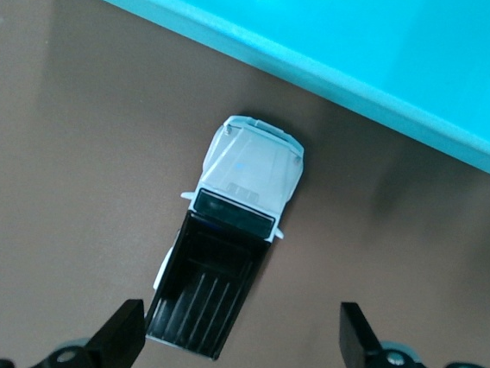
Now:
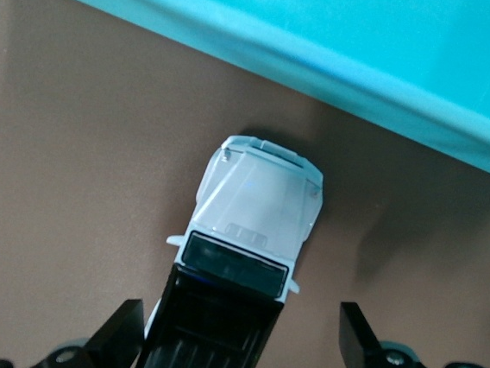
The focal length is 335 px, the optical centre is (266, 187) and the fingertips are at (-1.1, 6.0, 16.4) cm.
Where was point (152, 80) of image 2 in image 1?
[168, 70]
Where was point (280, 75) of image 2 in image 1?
[274, 70]
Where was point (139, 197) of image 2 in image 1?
[154, 165]
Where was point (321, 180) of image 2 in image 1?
[302, 152]
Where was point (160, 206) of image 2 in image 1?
[172, 173]
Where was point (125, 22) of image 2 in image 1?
[148, 21]
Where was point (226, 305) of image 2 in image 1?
[228, 243]
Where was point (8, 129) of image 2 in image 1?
[46, 107]
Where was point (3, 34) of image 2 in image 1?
[46, 29]
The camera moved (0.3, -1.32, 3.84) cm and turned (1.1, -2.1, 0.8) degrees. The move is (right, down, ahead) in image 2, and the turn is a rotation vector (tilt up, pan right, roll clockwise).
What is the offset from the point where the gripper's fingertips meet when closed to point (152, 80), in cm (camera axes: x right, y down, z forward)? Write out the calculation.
Match in image 1: (168, 70)
Lens distortion: small
Without the rotation = (168, 70) rotated by (-1.1, 2.1, -0.8) degrees = (180, 80)
Parallax in x = 180 - 152 = 28 px
Pixels from centre = 180 - 266 = -86 px
Depth = (focal length * move right - pixels from centre * move ahead) / parallax = (335 * 0.3 - (-86) * 3.84) / 28 = (100.5 - (-330.24)) / 28 = 430.74 / 28 = 15.4 cm
Right of the camera = (x - centre x) * depth / focal length = (152 - 266) * 15.4 / 335 = -5.2 cm
Down from the camera = (y - centre y) * depth / focal length = (80 - 187) * 15.4 / 335 = -4.9 cm
From the fingertips = (right, down, depth) - fingertips = (-5.2, -4.9, 15.4) - (-1.1, 6.0, 16.4) = (-4.1, -10.9, -1.0) cm
If I closed now, would that point be between the fingertips? no
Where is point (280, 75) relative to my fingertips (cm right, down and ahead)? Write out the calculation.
Match in image 1: (274, 70)
Lens distortion: small
Without the rotation = (274, 70) rotated by (-1.1, 2.1, -0.8) degrees = (285, 77)
Parallax in x = 285 - 280 = 5 px, too small to triangulate
Depth ≈ 14.7 cm
Right of the camera = (x - centre x) * depth / focal length = (280 - 266) * 14.7 / 335 = 0.6 cm
Down from the camera = (y - centre y) * depth / focal length = (75 - 187) * 14.7 / 335 = -4.9 cm
From the fingertips = (right, down, depth) - fingertips = (0.6, -4.9, 14.7) - (-1.1, 6.0, 16.4) = (1.7, -10.9, -1.7) cm
If I closed now, would that point be between the fingertips? no
